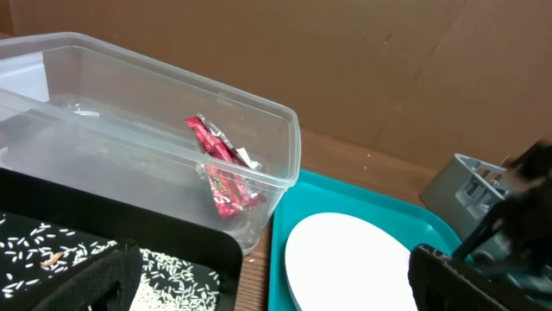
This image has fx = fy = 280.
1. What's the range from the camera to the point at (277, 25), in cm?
52.5 centimeters, roughly.
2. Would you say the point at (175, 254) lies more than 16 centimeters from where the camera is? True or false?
True
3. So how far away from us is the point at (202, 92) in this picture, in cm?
Its depth is about 38.3 centimeters.
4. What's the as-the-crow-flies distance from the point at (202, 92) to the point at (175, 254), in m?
That's roughly 0.217 meters.
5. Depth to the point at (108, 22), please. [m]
The camera is 0.524 meters from the point at (108, 22).
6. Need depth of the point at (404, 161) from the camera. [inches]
Roughly 26.5 inches.
